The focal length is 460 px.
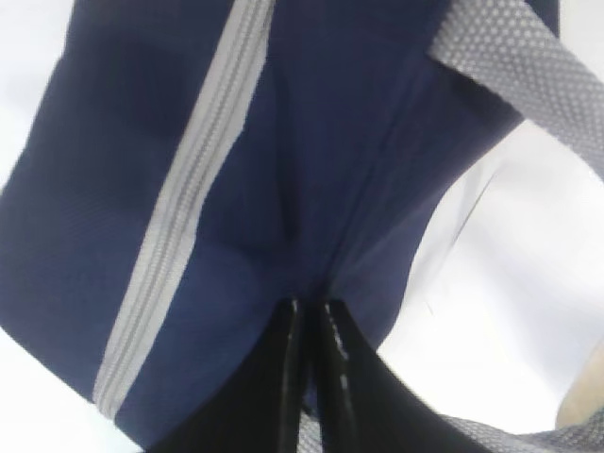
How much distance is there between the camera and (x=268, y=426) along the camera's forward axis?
0.07 metres

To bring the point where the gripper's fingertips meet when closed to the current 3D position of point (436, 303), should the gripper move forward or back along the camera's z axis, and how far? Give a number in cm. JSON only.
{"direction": "forward", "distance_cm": 21.6}

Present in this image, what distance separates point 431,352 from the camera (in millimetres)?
343

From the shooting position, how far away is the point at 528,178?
1.004 ft

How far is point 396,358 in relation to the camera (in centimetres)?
35.3

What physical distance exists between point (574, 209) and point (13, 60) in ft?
1.55

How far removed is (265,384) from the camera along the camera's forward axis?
0.08m

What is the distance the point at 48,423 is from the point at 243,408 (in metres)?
0.52

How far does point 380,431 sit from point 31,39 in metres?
0.47

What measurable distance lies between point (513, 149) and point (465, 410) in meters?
0.19

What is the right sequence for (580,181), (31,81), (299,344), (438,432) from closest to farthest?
(438,432) < (299,344) < (580,181) < (31,81)

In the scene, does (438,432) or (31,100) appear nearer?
(438,432)

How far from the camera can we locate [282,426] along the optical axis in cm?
6.9

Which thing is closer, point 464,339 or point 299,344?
point 299,344

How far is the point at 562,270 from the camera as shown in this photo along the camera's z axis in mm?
308

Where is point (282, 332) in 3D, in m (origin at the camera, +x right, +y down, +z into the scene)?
(-0.004, 0.025, 0.097)

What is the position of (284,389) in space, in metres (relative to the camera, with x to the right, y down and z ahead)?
(-0.003, 0.030, 0.079)

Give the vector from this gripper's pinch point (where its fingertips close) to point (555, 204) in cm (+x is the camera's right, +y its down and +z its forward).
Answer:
(16.2, -3.6, 18.3)

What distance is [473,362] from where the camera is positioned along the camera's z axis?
13.17 inches

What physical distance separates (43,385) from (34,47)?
32.9 centimetres

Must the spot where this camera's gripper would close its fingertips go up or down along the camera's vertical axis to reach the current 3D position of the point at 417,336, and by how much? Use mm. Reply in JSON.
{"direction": "down", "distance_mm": 61}

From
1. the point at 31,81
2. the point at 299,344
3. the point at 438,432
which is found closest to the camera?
the point at 438,432

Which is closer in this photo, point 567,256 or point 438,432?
point 438,432

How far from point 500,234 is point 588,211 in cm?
5.3

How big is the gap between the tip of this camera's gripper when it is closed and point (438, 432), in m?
0.06

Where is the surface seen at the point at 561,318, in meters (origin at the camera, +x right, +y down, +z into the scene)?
(0.173, 0.072, 0.313)

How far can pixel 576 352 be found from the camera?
1.025 feet
